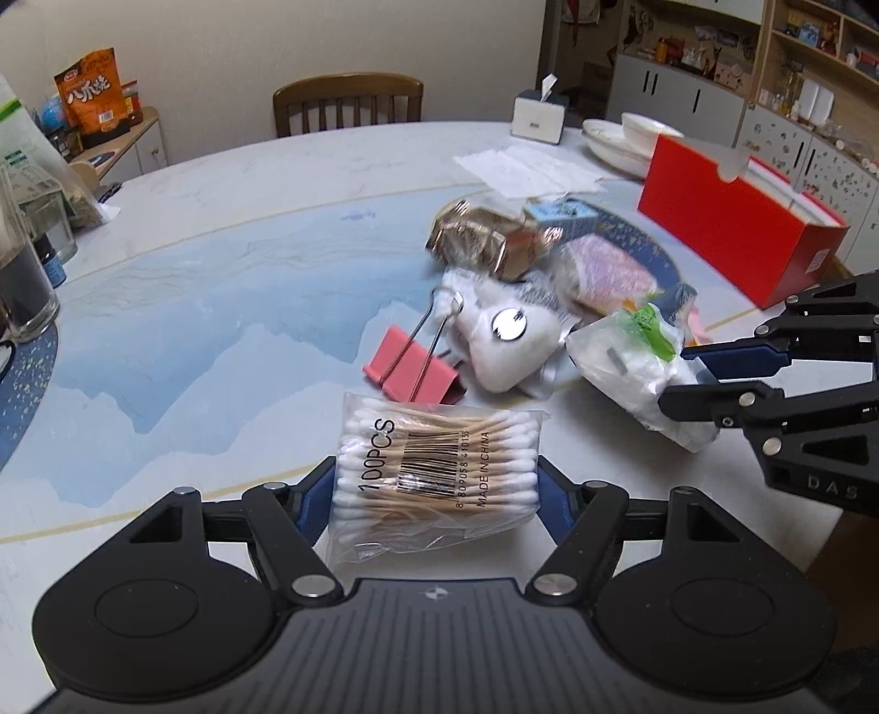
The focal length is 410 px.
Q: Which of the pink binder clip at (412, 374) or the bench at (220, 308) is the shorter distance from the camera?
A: For the pink binder clip at (412, 374) versus the bench at (220, 308), closer to the camera is the pink binder clip.
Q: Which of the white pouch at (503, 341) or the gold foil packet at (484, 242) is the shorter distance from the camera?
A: For the white pouch at (503, 341) versus the gold foil packet at (484, 242), closer to the camera is the white pouch.
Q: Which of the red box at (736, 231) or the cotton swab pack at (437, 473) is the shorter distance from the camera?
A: For the red box at (736, 231) versus the cotton swab pack at (437, 473), closer to the camera is the cotton swab pack.
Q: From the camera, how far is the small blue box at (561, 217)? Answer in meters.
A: In camera coordinates, the small blue box at (561, 217) has a depth of 0.337 meters.
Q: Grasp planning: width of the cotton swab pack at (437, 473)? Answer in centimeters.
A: The real width of the cotton swab pack at (437, 473) is roughly 6.8 centimeters.
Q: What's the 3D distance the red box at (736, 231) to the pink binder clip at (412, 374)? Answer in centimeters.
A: The red box at (736, 231) and the pink binder clip at (412, 374) sit about 37.5 centimeters from each other.
